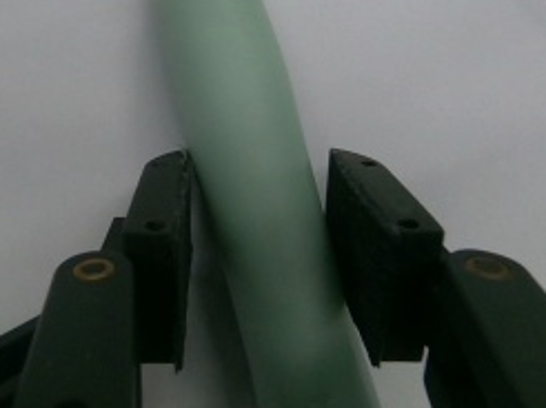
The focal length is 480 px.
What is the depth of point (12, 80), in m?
0.109
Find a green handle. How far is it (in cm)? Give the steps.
Position in the image: (227, 69)
Edge pixels: (201, 182), (306, 153)
Size in the image = √((306 − 201)² + (182 − 153)²) = 109 px
Actual size ≈ 2.0 cm
Depth = focal length × actual size ÷ size in the image = 480 × 2.0 ÷ 109 = 8.8 cm
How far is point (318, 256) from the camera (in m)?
0.085
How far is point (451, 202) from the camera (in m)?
0.118
